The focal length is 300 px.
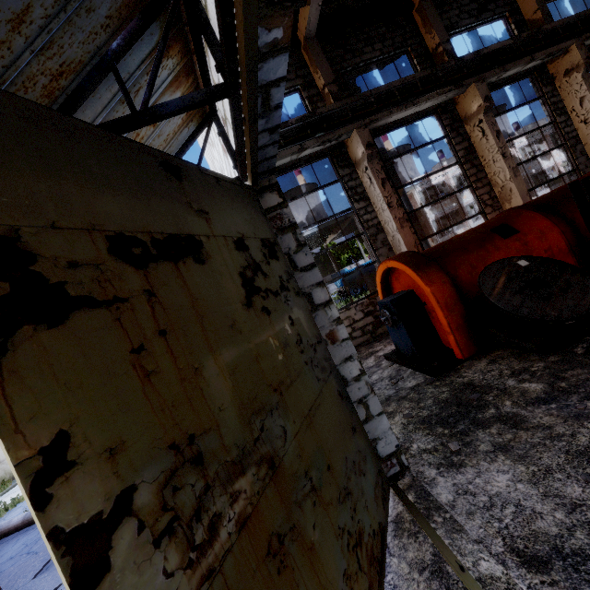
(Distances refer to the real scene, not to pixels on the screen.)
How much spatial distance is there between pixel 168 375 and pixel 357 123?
401 inches

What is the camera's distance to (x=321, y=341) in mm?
3373

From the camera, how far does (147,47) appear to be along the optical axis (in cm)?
229

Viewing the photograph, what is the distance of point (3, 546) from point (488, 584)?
12129 mm

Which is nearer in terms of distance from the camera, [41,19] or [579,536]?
[41,19]

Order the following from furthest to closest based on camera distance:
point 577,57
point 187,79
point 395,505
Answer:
point 577,57 > point 395,505 > point 187,79

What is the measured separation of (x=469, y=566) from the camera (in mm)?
2311

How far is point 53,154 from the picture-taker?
4.57 feet

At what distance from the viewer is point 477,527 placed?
257 cm

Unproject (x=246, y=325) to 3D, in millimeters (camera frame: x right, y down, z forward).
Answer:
(-362, 231, 2209)

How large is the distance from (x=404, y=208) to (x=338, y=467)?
980 cm

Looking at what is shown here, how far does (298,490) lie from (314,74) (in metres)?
12.1

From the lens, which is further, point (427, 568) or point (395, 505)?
point (395, 505)

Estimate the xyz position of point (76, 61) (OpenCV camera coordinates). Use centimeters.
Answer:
(-139, -149, 189)

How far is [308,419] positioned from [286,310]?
1018 millimetres

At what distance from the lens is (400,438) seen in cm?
424

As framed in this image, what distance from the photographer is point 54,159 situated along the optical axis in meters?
1.39

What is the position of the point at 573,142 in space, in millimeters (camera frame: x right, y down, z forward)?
(10871, -5948, 11500)

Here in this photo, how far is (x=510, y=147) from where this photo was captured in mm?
33469

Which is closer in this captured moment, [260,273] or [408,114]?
[260,273]

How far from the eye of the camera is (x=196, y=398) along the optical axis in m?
1.55

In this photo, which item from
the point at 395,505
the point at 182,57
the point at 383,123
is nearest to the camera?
the point at 182,57

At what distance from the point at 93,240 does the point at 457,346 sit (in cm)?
580
